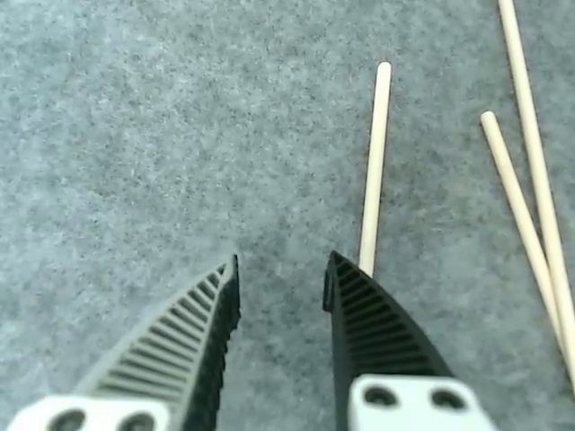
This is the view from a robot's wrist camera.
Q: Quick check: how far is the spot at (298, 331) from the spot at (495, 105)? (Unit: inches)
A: 5.3 in
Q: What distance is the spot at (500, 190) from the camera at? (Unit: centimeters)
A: 18.0 cm
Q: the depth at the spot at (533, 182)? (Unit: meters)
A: 0.183 m
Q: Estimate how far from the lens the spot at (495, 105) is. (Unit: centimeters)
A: 18.5 cm
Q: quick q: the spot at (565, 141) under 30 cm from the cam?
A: yes
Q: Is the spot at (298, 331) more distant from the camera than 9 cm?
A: yes
